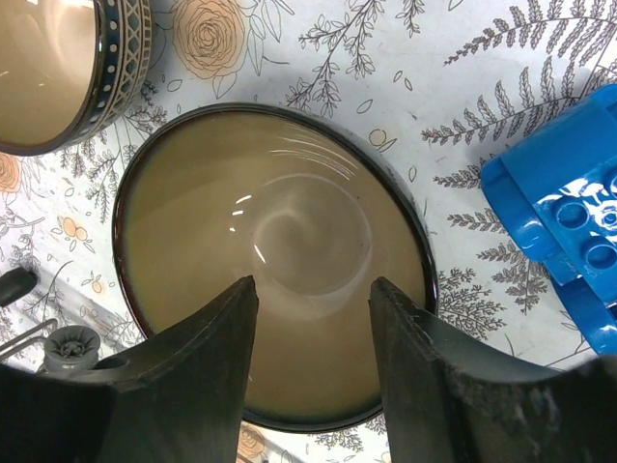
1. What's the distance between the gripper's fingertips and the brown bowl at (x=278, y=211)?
58 millimeters in a straight line.
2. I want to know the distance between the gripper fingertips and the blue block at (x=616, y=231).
approx 98 millimeters
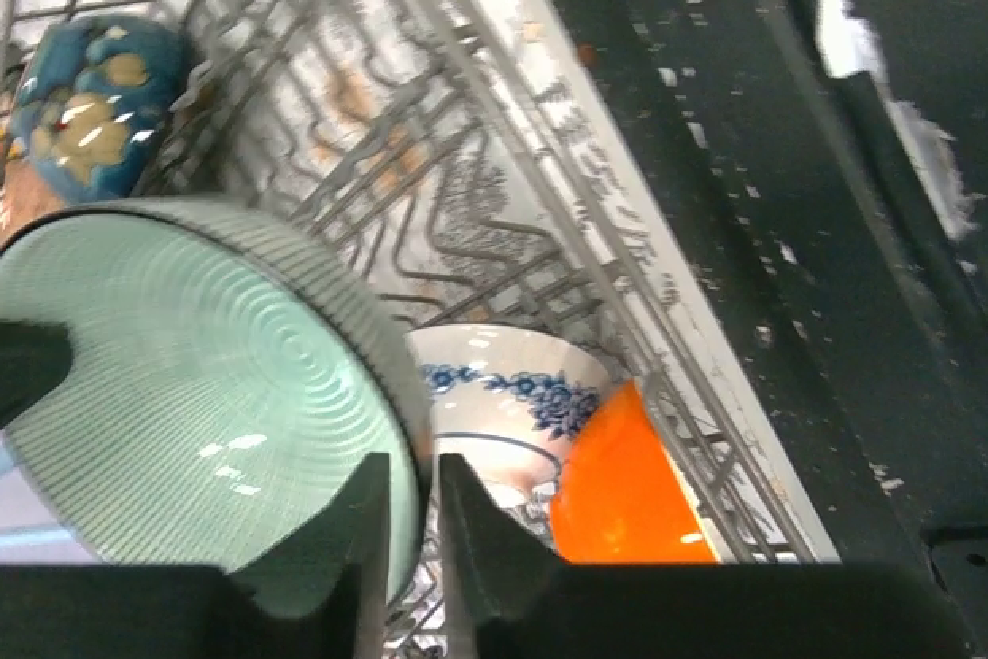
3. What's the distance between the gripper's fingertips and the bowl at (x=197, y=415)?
74 millimeters in a straight line.
